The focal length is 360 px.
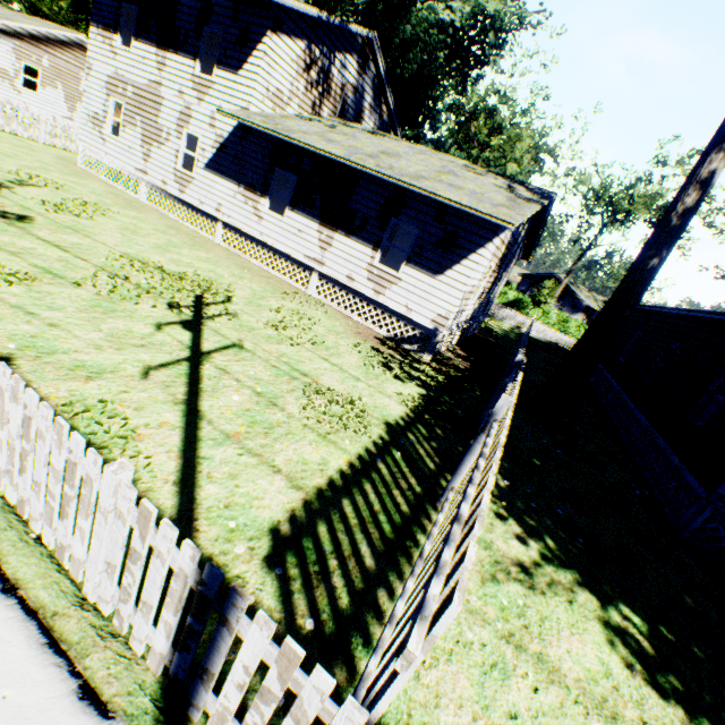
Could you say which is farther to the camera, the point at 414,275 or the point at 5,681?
the point at 414,275

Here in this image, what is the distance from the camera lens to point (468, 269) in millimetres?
10836

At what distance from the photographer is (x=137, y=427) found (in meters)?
4.47

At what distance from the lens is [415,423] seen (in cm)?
756

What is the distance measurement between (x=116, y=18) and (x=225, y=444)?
20.8 meters

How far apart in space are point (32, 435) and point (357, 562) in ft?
10.5

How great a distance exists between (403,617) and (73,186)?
18.5m

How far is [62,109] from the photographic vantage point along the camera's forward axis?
26562 millimetres

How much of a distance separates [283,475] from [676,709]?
5.04 meters

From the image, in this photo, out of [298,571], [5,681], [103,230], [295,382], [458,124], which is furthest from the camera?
[458,124]

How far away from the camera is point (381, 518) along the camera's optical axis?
186 inches

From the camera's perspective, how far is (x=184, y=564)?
212 cm

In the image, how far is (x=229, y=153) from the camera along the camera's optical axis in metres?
14.0

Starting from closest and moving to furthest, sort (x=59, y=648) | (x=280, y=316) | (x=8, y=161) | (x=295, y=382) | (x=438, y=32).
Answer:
(x=59, y=648) → (x=295, y=382) → (x=280, y=316) → (x=8, y=161) → (x=438, y=32)

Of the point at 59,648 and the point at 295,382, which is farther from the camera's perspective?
the point at 295,382

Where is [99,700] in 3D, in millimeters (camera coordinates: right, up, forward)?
(-1632, -2095, 2246)

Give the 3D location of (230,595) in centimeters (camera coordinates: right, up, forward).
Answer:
(-72, -127, 197)

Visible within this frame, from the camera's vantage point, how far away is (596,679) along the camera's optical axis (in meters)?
3.87

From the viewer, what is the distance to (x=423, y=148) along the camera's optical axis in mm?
15391

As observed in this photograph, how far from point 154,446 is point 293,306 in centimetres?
772

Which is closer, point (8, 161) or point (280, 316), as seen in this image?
point (280, 316)

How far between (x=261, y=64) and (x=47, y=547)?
15.5 m

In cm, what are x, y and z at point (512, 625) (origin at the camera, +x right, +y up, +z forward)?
(168, -294, 405)
